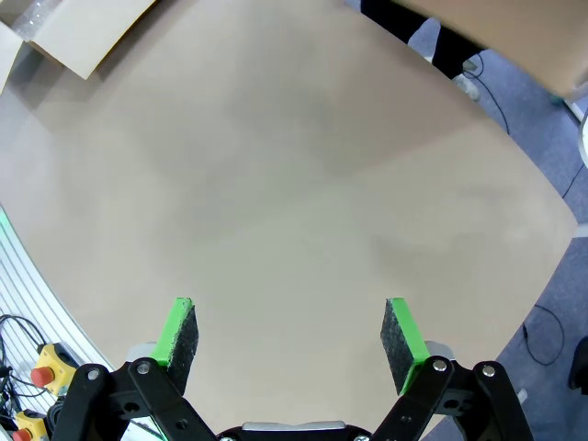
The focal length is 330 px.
How far does the camera sit from pixel <226, 193>? I need it in cm. Round it. Just the number. Answer: 39
What depth does the camera see pixel <518, 272> at? I need it in cm. Round it. Just the number. Answer: 37
I want to know how far pixel <160, 192> is from the camera. I need it in cm. Round it. Just the number. Answer: 39
Estimate depth: pixel <567, 220>. I need it in cm. Round it. Just the number. Answer: 37
From the camera, how far is pixel <412, 154>? I need it in cm. Round it. Just the number. Answer: 38
Camera distance of pixel <475, 293>? I need it in cm. Round it. Just the number. Answer: 37
What's the spatial distance between pixel <567, 220> and pixel <412, 154>? I need it in cm. Round it. Just the number. Answer: 27
Give me the depth of pixel <111, 29>. I need it in cm. Round it. Just the number. Answer: 37
